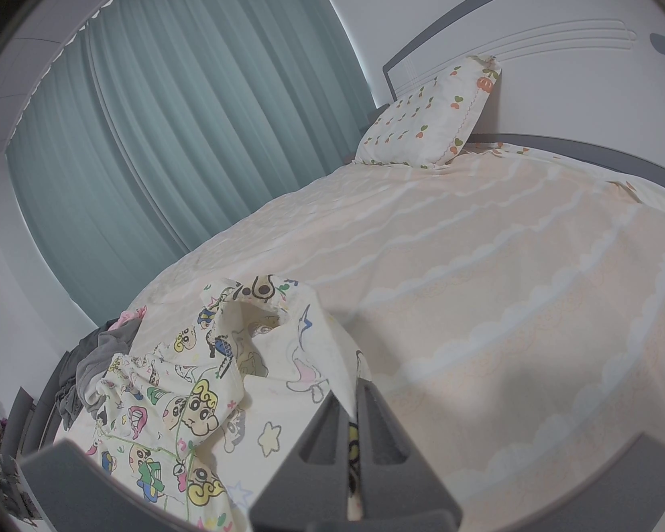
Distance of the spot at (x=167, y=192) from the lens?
It's 120.7cm away.
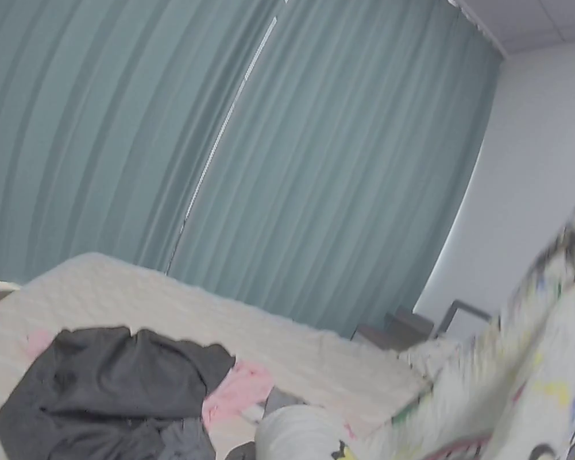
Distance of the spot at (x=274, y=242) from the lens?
It's 162.1cm away.
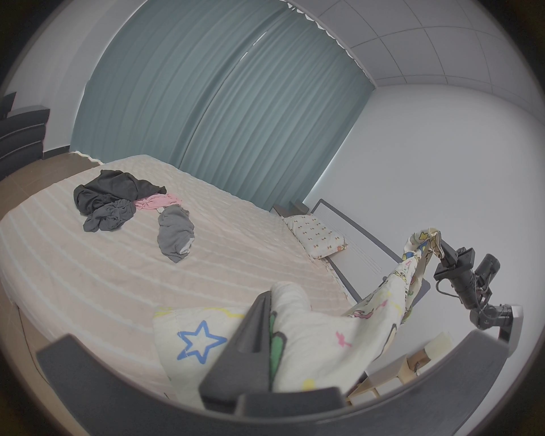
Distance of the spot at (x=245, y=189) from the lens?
It's 182.3cm away.
